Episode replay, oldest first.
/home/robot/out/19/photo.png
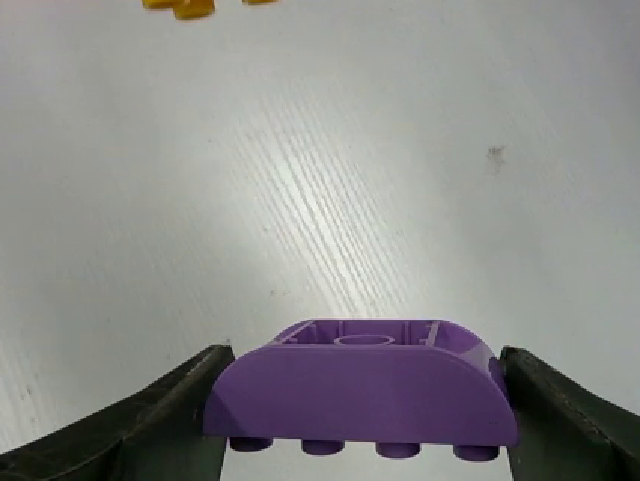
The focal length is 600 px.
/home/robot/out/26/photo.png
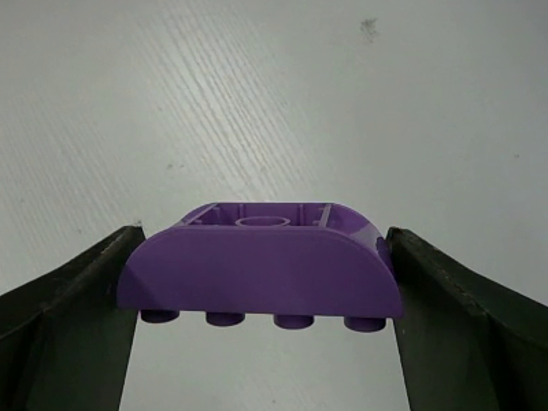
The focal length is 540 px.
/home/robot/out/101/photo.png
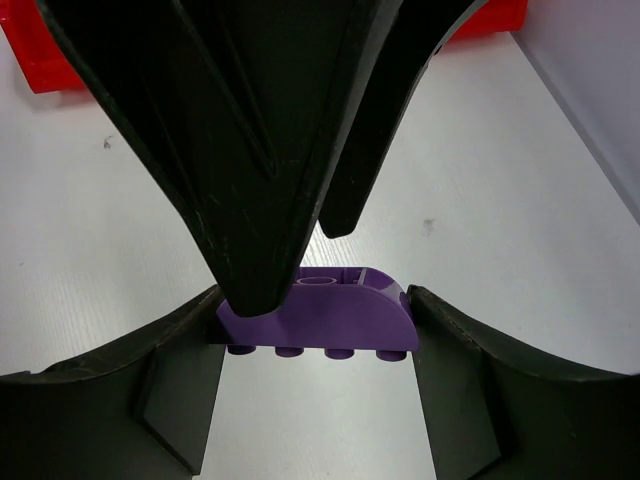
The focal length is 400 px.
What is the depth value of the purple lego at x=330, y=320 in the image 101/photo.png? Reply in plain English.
Roughly 114 mm from the viewpoint.
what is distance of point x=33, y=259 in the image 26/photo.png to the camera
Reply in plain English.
Close to 321 mm.
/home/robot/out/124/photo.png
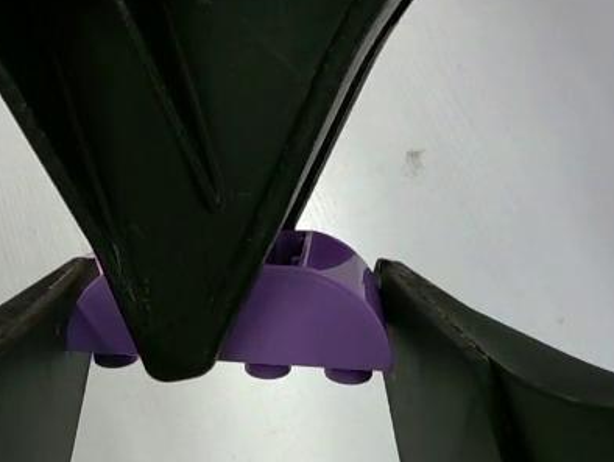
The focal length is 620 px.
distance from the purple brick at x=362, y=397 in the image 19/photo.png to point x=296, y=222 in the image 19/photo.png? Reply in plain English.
Around 261 mm.
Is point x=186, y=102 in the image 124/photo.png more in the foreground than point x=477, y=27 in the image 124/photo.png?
yes
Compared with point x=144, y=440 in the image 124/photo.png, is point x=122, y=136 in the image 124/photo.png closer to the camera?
yes
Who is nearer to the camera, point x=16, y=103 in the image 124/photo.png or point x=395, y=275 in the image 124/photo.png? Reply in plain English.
Point x=16, y=103 in the image 124/photo.png is closest.
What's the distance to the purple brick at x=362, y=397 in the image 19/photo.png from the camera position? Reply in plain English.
Looks like 112 mm.
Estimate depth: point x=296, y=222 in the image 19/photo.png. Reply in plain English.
Roughly 369 mm from the viewpoint.
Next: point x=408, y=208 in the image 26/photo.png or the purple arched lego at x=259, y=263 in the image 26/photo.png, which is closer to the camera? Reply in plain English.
The purple arched lego at x=259, y=263 in the image 26/photo.png is nearer the lens.
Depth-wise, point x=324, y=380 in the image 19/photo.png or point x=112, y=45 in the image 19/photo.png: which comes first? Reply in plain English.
Point x=324, y=380 in the image 19/photo.png is closest.
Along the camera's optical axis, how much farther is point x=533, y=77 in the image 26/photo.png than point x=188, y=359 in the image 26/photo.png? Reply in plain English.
Around 78 mm, I think.
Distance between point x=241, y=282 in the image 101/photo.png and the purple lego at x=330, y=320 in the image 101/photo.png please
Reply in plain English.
~34 mm
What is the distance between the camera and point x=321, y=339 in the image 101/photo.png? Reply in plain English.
Approximately 115 mm.
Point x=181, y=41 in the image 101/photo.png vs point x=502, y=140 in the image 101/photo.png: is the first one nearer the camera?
yes
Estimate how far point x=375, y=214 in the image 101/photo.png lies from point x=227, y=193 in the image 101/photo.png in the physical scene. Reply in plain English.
The distance is about 355 mm.
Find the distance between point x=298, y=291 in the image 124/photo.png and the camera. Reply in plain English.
That's 114 mm.
